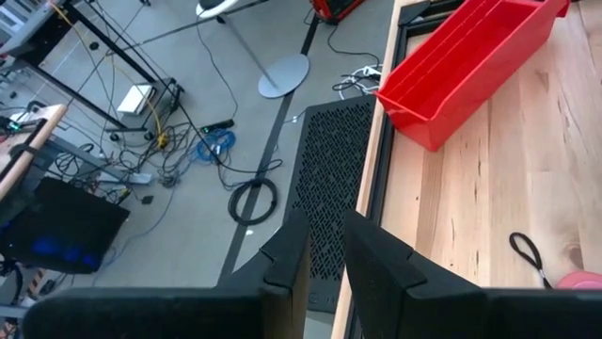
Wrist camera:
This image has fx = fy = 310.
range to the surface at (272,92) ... 2118 mm.
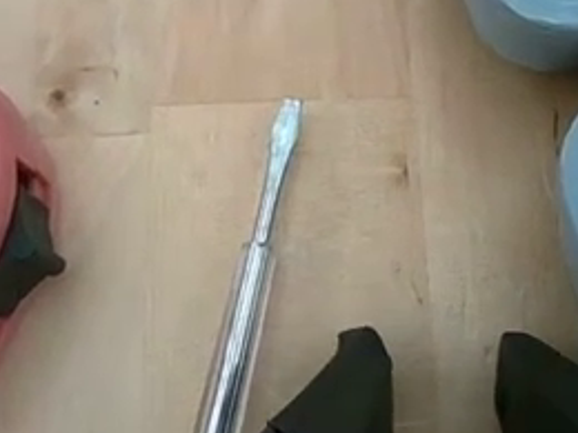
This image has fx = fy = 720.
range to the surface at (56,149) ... 123 mm.
